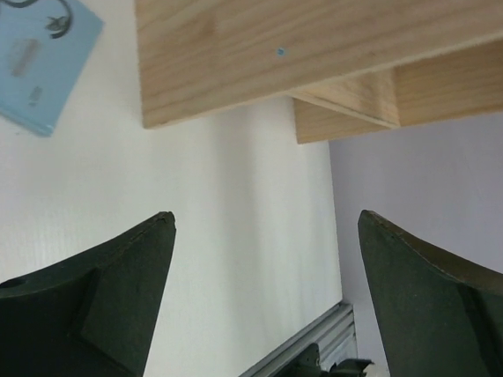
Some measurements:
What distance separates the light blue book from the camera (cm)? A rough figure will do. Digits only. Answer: 33
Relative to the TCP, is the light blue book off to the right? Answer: No
